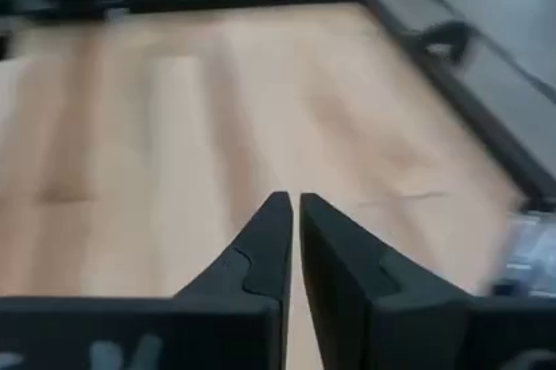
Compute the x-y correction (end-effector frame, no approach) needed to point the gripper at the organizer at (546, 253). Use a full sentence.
Move 9.9 centimeters to the right and 4.3 centimeters down to align with the organizer at (546, 253).
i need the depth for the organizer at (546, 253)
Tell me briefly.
The depth is 16.0 centimeters.
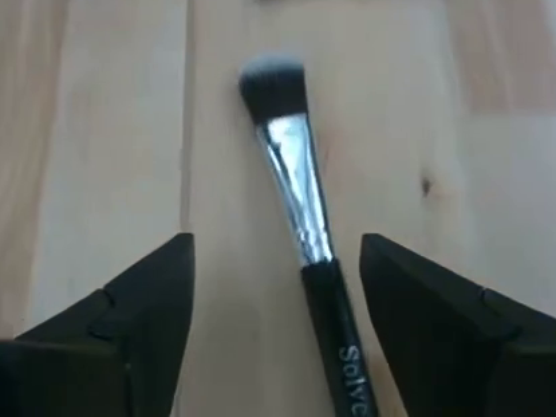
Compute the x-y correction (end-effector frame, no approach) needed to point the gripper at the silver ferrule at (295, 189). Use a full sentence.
Move 0.6 centimeters to the right and 0.7 centimeters up to align with the silver ferrule at (295, 189).
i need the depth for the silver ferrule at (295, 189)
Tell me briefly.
The depth is 13.3 centimeters.
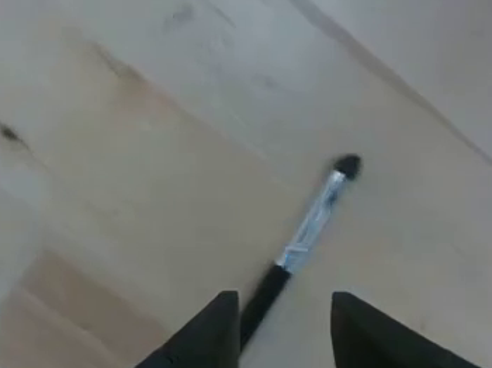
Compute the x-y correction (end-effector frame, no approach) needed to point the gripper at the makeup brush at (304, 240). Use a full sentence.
Move 0.7 centimeters to the right and 0.7 centimeters up to align with the makeup brush at (304, 240).
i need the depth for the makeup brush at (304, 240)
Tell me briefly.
The depth is 12.8 centimeters.
